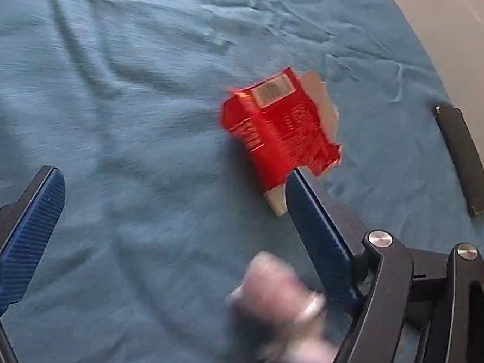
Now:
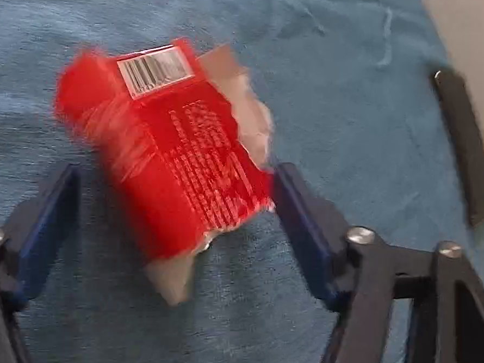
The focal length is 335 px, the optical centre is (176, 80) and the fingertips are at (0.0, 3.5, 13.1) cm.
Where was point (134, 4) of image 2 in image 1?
[253, 58]
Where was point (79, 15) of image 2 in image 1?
[226, 61]
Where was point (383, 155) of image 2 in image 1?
[399, 154]
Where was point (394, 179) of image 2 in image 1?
[407, 171]
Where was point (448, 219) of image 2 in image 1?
[453, 205]
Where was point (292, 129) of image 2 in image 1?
[341, 133]
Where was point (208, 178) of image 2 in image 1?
[306, 148]
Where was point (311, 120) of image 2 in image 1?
[352, 130]
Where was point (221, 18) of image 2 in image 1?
[299, 68]
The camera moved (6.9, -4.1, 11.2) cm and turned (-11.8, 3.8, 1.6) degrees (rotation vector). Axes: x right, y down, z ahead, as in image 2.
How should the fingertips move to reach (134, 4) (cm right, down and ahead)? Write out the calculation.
In image 1: (253, 58)
Lens distortion: small
Corrected for the turn = (253, 58) rotated by (11.8, -3.8, -1.6) degrees = (231, -14)
Shift in x = 231 - 134 = 97 px
Pixels from centre = 231 - 176 = 55 px
Depth = (focal length * move right - pixels from centre * move ahead) / shift = (335 * 6.9 - 55 * 11.2) / 97 = (2311.5 - 616) / 97 = 1695.5 / 97 = 17.5 cm
Right of the camera ~ -2.2 cm
Down from the camera ~ -4.1 cm
From the fingertips = (right, down, depth) - fingertips = (-2.2, -4.1, 17.5) - (0.0, 3.5, 13.1) = (-2.2, -7.6, 4.4) cm
Between the fingers? no
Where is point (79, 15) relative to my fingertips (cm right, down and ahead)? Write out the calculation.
In image 1: (226, 61)
Lens distortion: small
Corrected for the turn = (226, 61) rotated by (11.8, -3.8, -1.6) degrees = (203, -11)
Shift in x = 203 - 79 = 124 px
Pixels from centre = 203 - 176 = 27 px
Depth = (focal length * move right - pixels from centre * move ahead) / shift = (335 * 6.9 - 27 * 11.2) / 124 = (2311.5 - 302.4) / 124 = 2009.1 / 124 = 16.2 cm
Right of the camera ~ -4.9 cm
Down from the camera ~ -3.3 cm
From the fingertips = (right, down, depth) - fingertips = (-4.9, -3.3, 16.2) - (0.0, 3.5, 13.1) = (-4.9, -6.8, 3.1) cm
Between the fingers? no
